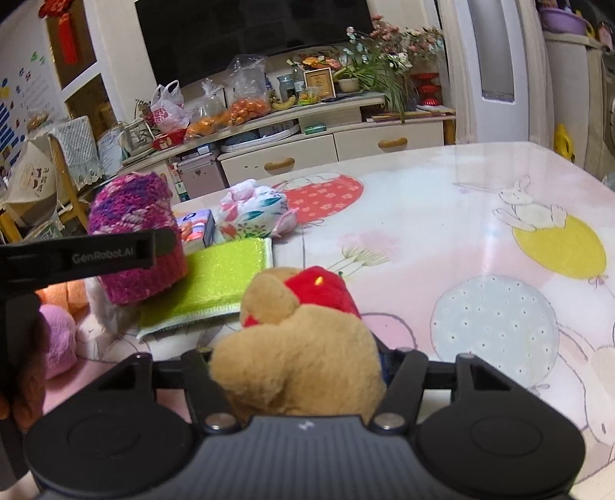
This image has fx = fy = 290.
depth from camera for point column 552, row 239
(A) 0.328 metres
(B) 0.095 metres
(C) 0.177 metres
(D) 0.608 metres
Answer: C
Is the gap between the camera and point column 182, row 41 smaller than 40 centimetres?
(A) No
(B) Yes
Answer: A
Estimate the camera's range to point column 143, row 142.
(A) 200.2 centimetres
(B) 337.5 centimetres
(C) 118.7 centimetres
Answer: C
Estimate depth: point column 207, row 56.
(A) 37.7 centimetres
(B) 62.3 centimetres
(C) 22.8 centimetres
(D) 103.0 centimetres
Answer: D
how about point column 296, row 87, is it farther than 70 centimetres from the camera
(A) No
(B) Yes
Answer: B
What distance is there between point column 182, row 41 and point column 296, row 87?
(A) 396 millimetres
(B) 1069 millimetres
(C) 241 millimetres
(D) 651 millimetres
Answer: D
